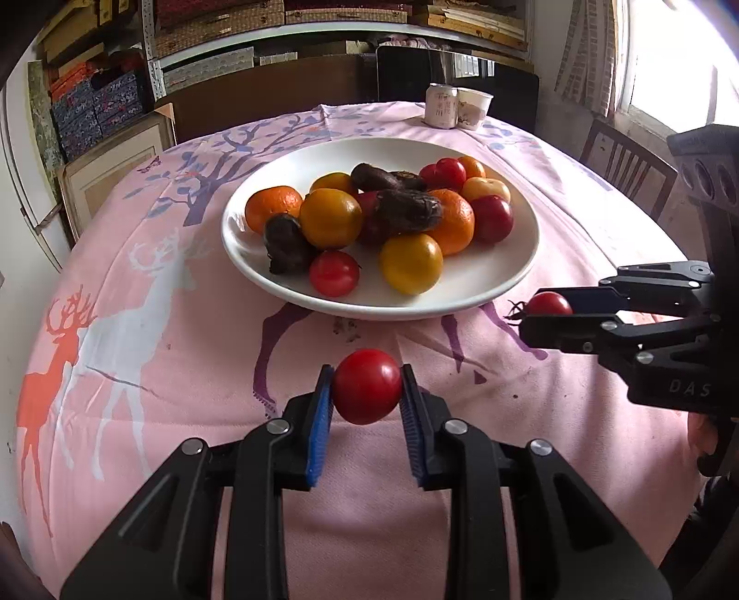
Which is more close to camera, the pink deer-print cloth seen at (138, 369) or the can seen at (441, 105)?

The pink deer-print cloth.

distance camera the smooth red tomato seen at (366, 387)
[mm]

100 mm.

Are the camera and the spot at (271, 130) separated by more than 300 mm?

Yep.

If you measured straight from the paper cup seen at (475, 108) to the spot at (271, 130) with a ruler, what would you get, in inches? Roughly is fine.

16 in.

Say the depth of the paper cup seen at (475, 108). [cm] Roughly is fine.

43 cm.

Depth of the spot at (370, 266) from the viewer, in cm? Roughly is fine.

19 cm.

